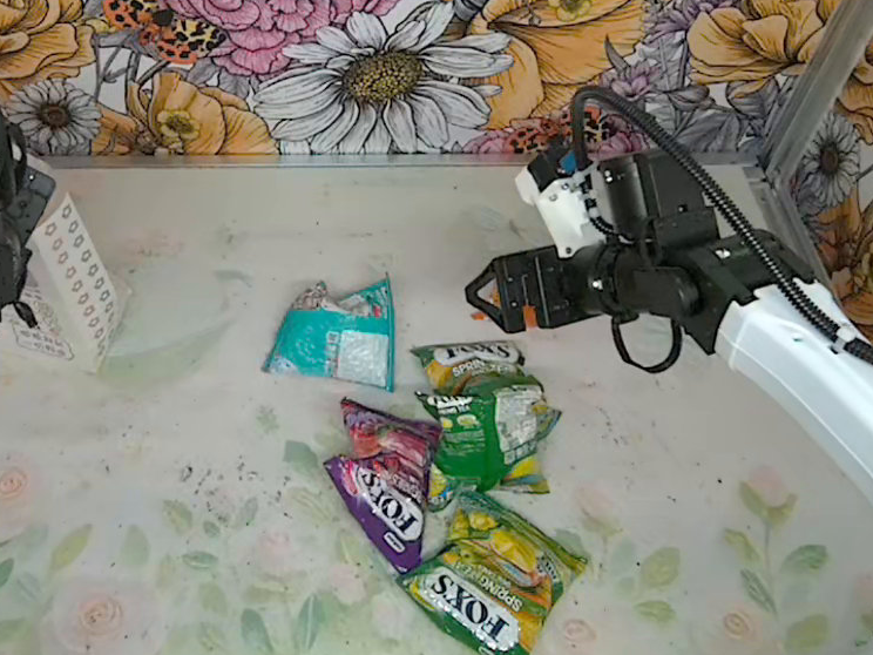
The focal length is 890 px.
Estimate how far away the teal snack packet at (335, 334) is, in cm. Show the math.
Edge pixels: (272, 334), (398, 334)
Actual size ≈ 14.4 cm
Size in the image = 398 - 272 = 126 px
Depth = focal length * actual size / size in the image = 890 * 14.4 / 126 = 101.7 cm
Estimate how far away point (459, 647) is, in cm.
82.4
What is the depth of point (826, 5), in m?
1.09
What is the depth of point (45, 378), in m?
1.02
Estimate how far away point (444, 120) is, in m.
1.23
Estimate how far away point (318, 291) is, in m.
1.03
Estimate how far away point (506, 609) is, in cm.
81.2
